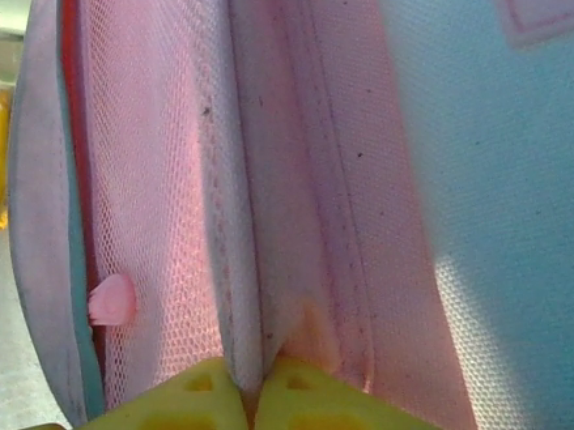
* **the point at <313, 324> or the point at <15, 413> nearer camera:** The point at <313, 324>
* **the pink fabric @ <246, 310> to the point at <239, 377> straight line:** 10 mm
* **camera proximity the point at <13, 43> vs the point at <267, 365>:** The point at <267, 365>
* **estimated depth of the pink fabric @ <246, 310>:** 84 mm
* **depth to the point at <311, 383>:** 80 mm
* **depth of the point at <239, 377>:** 81 mm
